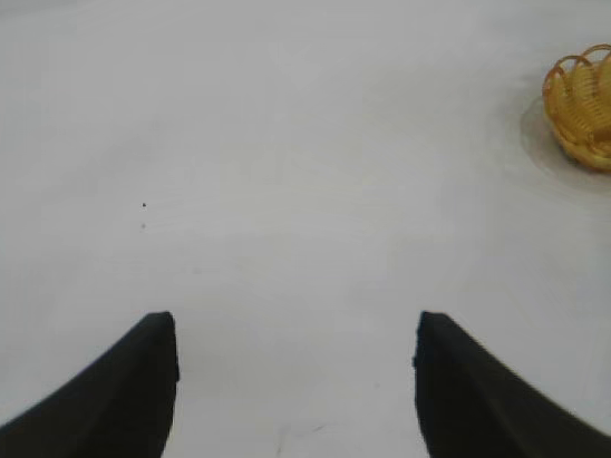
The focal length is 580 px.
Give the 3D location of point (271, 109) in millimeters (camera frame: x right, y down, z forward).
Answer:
(-29, -102, 493)

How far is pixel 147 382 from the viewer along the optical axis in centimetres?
10.2

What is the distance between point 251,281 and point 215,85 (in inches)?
8.06

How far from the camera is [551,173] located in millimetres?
453

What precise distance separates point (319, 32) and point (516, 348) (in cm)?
34.5

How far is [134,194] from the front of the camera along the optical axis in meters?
0.439

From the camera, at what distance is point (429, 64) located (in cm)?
52.8

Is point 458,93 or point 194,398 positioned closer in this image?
point 194,398

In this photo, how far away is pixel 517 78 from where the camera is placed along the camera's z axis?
51.7cm

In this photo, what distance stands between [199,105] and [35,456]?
451mm

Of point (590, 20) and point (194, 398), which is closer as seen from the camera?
point (194, 398)

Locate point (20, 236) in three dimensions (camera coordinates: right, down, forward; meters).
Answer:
(-0.206, 0.006, 0.416)

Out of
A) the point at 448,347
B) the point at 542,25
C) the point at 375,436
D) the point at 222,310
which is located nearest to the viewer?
the point at 448,347

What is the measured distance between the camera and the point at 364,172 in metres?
0.453

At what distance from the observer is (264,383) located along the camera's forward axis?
13.96 inches

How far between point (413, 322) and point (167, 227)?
18.7 cm

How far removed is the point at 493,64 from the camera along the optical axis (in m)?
0.529

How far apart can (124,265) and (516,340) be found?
0.267m

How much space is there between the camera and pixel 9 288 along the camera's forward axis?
1.288 ft

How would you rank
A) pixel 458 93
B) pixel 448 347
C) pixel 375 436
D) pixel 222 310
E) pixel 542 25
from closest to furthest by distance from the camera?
1. pixel 448 347
2. pixel 375 436
3. pixel 222 310
4. pixel 458 93
5. pixel 542 25

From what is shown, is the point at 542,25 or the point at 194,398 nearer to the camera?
the point at 194,398

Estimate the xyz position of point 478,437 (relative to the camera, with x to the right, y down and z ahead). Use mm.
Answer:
(27, 32, 90)

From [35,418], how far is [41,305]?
0.335 metres
